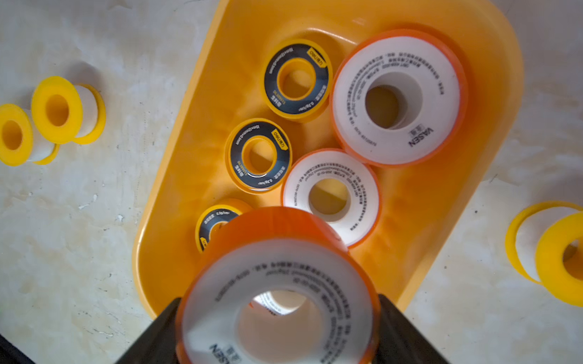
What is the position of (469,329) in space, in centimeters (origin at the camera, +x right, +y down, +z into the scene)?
(13.8, 10.7, 19.6)

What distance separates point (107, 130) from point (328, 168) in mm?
222

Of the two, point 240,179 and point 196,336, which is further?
point 240,179

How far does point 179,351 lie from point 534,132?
24.7cm

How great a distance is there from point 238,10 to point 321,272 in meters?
0.15

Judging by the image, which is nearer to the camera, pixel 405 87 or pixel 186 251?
pixel 405 87

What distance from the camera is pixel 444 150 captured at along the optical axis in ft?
0.48

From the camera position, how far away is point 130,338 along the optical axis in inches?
9.76

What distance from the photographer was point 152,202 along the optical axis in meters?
0.15

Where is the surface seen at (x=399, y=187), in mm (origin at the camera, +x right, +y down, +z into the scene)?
(78, 3, 178)

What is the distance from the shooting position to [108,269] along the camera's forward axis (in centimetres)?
24.4

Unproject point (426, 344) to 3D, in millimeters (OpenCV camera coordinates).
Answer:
(38, 43, 71)

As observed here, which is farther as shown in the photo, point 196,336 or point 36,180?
point 36,180

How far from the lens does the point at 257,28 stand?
0.533ft

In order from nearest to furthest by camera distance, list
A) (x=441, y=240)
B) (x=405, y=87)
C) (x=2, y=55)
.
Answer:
(x=441, y=240) → (x=405, y=87) → (x=2, y=55)

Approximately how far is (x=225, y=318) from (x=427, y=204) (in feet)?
0.41

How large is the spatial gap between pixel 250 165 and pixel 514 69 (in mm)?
165

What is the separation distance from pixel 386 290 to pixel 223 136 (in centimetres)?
15.4

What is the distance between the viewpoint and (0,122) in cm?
21.6

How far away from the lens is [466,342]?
197mm

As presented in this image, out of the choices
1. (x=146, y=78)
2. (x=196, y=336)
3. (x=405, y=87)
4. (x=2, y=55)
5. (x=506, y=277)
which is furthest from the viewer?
(x=2, y=55)

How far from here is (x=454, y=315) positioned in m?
0.20

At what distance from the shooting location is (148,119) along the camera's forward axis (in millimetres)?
220
